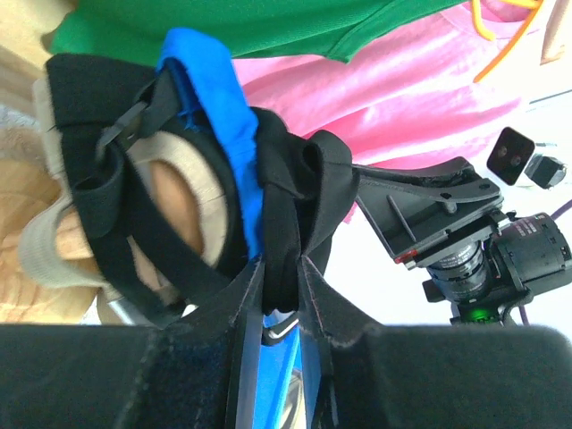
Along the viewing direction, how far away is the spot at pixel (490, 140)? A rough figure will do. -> 44 centimeters
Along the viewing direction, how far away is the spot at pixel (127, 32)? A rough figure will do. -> 39 centimeters
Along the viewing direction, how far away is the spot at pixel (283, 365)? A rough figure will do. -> 43 centimeters
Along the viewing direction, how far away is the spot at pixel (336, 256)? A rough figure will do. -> 99 centimeters
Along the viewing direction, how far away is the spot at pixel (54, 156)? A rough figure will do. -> 14 centimeters
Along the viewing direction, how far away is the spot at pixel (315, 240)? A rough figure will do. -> 17 centimeters
